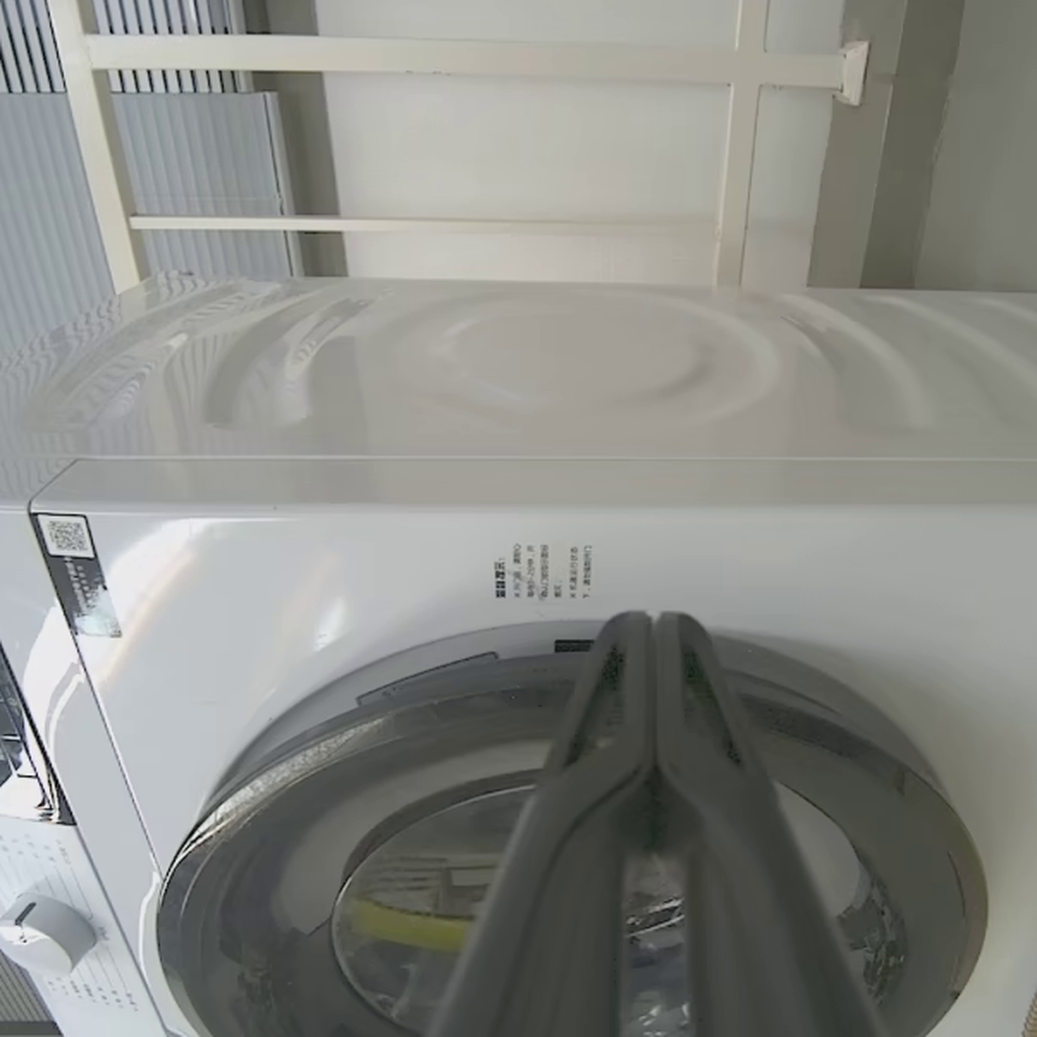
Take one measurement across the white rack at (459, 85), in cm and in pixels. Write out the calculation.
Physical size ≈ 90.8 cm
Endpoints: (66, 85), (862, 85)
Apparent size = 862 - 66 = 796 px
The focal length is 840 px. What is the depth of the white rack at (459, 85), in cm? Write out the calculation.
Depth = focal length × physical size / apparent size = 840 × 90.8 / 796 = 95.8 cm
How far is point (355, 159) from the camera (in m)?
1.10
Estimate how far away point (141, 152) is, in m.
1.08
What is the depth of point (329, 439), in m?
0.41
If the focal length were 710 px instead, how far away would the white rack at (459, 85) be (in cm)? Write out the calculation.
Depth = focal length × physical size / apparent size = 710 × 90.8 / 796 = 81.0 cm
